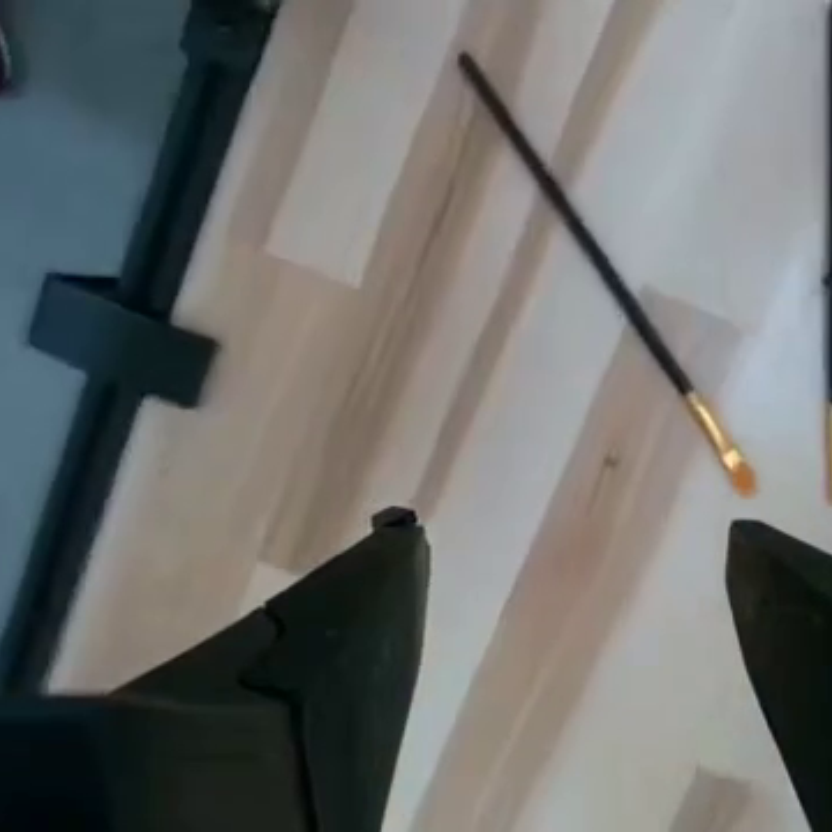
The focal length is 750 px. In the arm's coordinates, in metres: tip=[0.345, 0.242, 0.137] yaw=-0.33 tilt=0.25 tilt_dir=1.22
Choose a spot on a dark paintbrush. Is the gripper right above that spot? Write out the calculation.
Dark paintbrush: at (604, 266)
Where the gripper would land: (539, 426)
Error right in the picture ≈ 0.021 m
Error up in the picture ≈ 0.053 m
Picture right, in the arm's axes = (cos(yaw), sin(yaw)) = (cos(-0.33), sin(-0.33)) = (0.946, -0.324)
Picture up, in the arm's axes = (-sin(yaw), cos(yaw)) = (0.324, 0.946)
Move = error right · picture right + error up · picture up = 0.021 · (0.946, -0.324) + 0.053 · (0.324, 0.946) = (0.037, 0.043) m
Goal = tip + move = (0.345, 0.242) + (0.037, 0.043) = (0.382, 0.285) m
Distance to move = √(0.037² + 0.043²) = 0.057 m
Lined up (within 0.02 m)? 0.057 ≥ 0.02, so no
